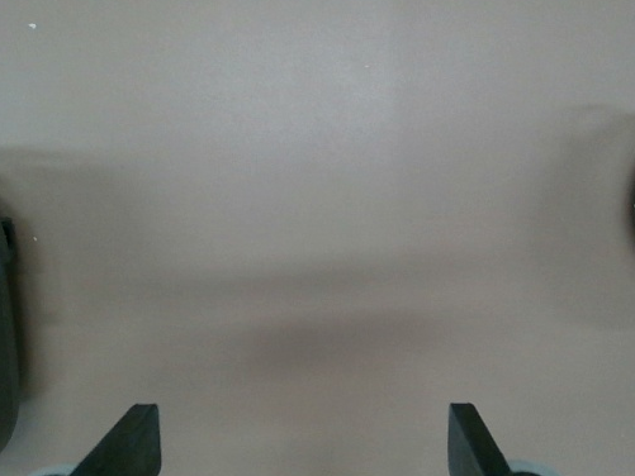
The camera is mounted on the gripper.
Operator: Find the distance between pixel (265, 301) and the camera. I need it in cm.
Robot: 60.5 cm
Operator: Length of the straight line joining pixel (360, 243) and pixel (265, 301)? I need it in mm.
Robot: 136 mm
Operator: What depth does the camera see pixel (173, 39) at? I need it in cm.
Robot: 56.2 cm
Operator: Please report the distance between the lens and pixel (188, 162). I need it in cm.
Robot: 58.2 cm
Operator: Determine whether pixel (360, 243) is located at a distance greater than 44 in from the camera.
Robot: no
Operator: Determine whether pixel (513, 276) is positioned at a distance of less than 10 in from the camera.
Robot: no
